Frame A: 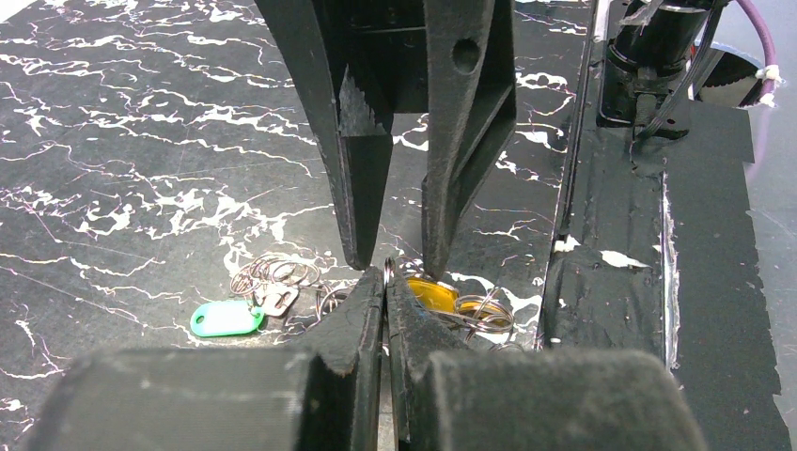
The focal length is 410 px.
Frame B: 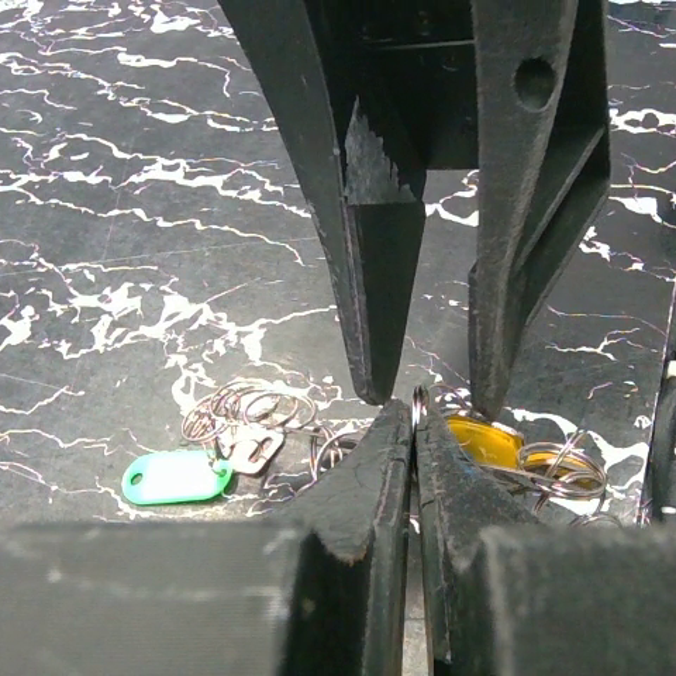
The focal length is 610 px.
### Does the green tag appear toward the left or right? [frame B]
left

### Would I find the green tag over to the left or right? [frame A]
left

